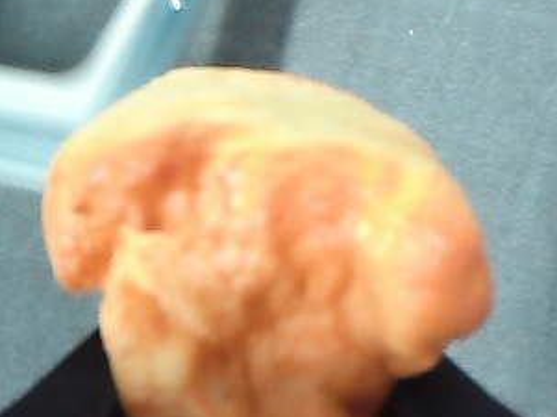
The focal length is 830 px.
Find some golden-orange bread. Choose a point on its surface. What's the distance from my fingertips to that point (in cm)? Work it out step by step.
Where the fingertips would meet: pixel (256, 300), depth ≈ 12.3 cm
Golden-orange bread: pixel (278, 241), depth ≈ 8.0 cm
Forward = object depth − fingertip depth = 8.0 − 12.3 = -4.3 cm
Right of the fingertips ≈ 0.2 cm
Down from the fingertips ≈ -1.6 cm
Distance = √(forward² + right² + down²) = √((-4.3)² + 0.2² + (-1.6)²) = 4.6 cm
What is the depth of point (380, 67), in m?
0.34
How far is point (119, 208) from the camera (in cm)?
8.4
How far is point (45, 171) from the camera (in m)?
0.35
